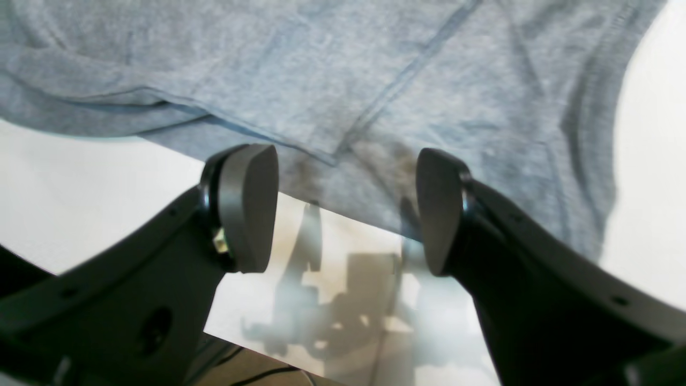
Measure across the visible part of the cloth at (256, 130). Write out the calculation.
Real span ≈ 42.0 cm
Edge pixels: (42, 130), (612, 130)
Span in the image = 612 − 42 = 570 px
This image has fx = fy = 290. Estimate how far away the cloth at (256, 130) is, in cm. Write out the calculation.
Depth = focal length × real span / span in the image = 290 × 42.0 / 570 = 21.4 cm
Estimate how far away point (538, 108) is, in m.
0.18
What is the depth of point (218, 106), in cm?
19.4
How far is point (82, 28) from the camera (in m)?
0.24
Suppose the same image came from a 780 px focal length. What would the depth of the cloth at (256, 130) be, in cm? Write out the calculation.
Depth = focal length × real span / span in the image = 780 × 42.0 / 570 = 57.5 cm
